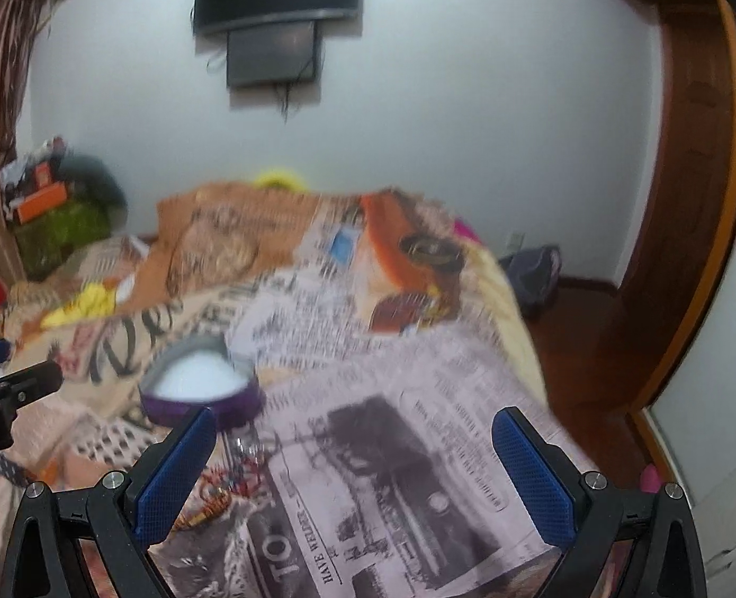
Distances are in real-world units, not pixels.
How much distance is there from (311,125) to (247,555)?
1.496 m

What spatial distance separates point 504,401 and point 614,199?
1.916m

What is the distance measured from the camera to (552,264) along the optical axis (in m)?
1.394

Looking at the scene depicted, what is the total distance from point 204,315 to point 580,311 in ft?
6.071

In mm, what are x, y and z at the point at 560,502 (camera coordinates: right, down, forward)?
(50, 50, 60)

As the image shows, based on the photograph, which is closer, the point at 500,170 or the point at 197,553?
the point at 197,553

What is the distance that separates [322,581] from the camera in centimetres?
12.0

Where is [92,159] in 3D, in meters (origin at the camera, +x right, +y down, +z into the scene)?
(-1.375, -0.747, 1.102)

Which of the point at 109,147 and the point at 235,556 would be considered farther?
the point at 109,147

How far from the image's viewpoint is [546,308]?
1.498 meters

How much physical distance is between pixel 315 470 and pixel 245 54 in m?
1.503

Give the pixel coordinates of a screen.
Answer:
(277, 16)

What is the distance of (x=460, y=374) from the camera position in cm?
29.4

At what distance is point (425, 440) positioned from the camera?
22.8 centimetres

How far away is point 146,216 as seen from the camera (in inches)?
56.76

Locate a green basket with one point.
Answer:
(62, 233)

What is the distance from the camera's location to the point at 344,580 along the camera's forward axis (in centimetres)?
12.4

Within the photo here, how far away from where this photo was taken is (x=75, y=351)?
0.929 ft
